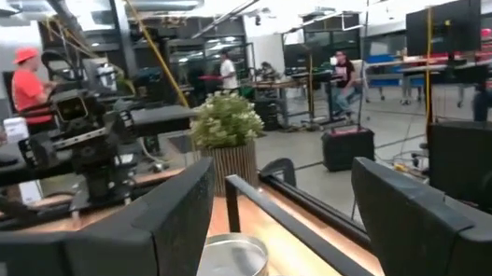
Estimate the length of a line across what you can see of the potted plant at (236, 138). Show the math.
Real span ≈ 14.5 cm
Edges: (202, 153), (261, 128)
Apparent span = √((261 − 202)² + (153 − 128)²) = 64 px
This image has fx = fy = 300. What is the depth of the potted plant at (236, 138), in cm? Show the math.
Depth = focal length × real span ÷ apparent span = 300 × 14.5 ÷ 64 = 68.0 cm
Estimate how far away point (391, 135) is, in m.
4.128
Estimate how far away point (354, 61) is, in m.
5.357
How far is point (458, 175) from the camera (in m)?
2.237
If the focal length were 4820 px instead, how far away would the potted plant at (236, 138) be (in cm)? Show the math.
Depth = focal length × real span ÷ apparent span = 4820 × 14.5 ÷ 64 = 1092.0 cm
